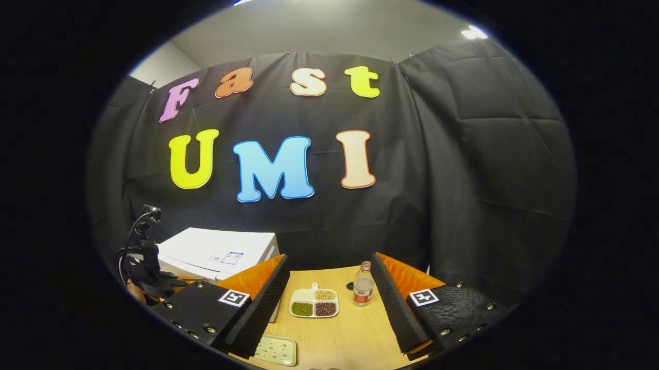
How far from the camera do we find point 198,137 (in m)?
0.576

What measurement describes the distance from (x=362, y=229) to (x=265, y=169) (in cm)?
54.3

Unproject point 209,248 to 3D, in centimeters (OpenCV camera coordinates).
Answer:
(-36.0, 20.4, 36.1)

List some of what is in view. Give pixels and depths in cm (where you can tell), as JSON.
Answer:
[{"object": "plastic bottle", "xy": [363, 290], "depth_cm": 36.1}, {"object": "pale tray", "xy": [275, 349]}, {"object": "microwave", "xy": [215, 249], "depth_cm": 36.6}]

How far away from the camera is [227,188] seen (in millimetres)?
638

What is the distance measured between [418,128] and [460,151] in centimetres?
27.5

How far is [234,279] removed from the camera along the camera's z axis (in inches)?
3.42

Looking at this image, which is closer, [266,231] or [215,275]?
[215,275]

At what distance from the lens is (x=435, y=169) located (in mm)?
633

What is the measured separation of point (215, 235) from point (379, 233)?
2.370 ft

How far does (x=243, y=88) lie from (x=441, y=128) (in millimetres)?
993

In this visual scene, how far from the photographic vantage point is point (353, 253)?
75.4 centimetres

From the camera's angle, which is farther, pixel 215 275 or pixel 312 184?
pixel 312 184

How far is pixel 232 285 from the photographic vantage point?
0.079 meters

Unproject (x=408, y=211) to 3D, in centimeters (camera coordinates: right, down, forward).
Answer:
(38.7, 13.4, 75.4)

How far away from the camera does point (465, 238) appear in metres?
0.486

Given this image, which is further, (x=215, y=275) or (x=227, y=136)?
(x=227, y=136)

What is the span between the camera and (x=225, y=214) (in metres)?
0.643
